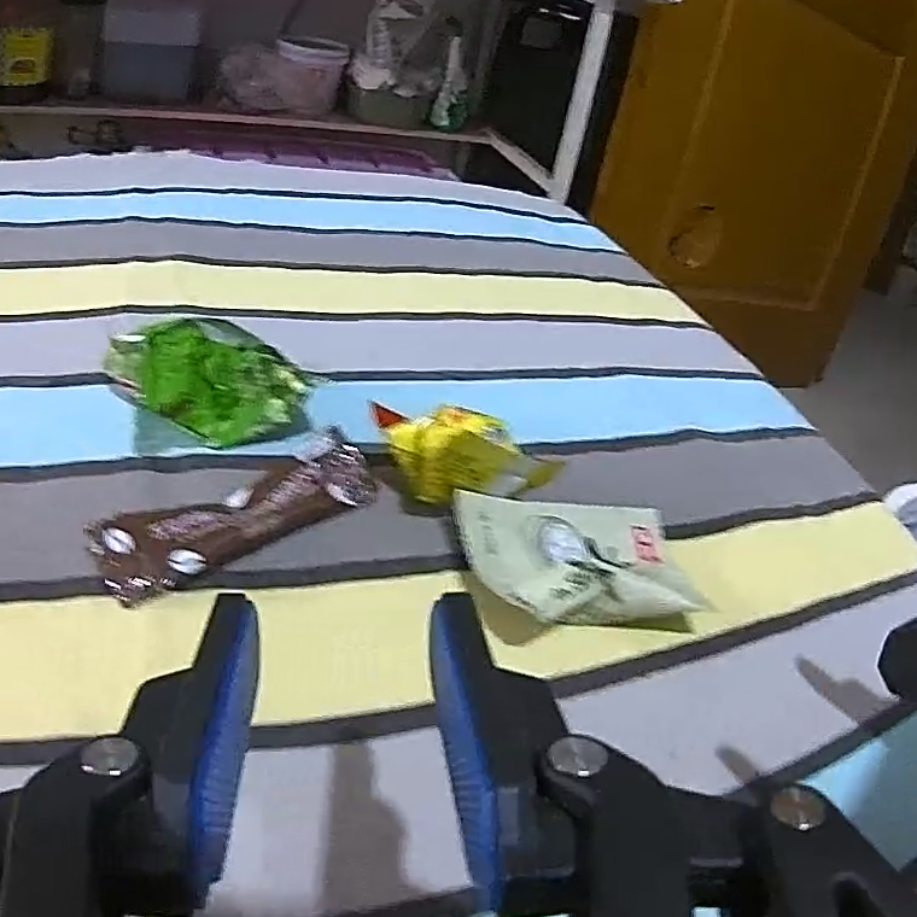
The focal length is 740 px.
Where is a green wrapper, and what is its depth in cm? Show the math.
Location: (208, 377)
Edge pixels: (130, 333), (294, 424)
Span in pixels = sqrt((294 - 130)^2 + (424 - 333)^2) = 188 px
Physical span: about 6.5 cm
Distance from the camera = focal length * physical span / span in pixels = 740 * 6.5 / 188 = 25.6 cm
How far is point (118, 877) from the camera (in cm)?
6.4
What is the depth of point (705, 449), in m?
0.30
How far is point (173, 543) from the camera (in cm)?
20.1
